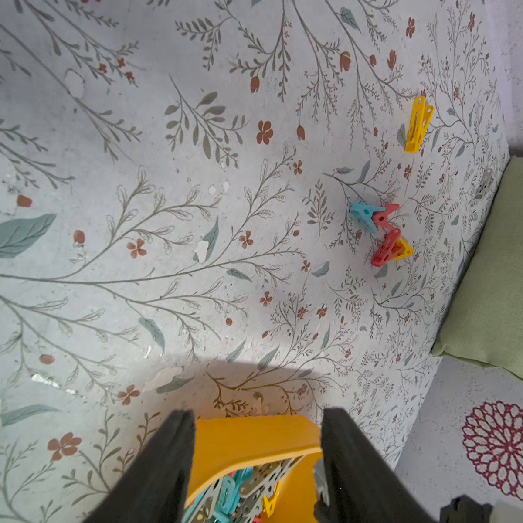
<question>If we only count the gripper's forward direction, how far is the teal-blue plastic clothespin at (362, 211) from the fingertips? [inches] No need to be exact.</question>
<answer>About 9 in along the axis.</answer>
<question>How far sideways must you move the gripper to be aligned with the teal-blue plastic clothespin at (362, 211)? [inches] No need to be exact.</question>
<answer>Just about 4 in right.</answer>
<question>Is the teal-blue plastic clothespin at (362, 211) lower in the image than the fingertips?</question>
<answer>No.</answer>
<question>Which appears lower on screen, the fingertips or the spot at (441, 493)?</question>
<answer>The spot at (441, 493) is lower in the photo.</answer>
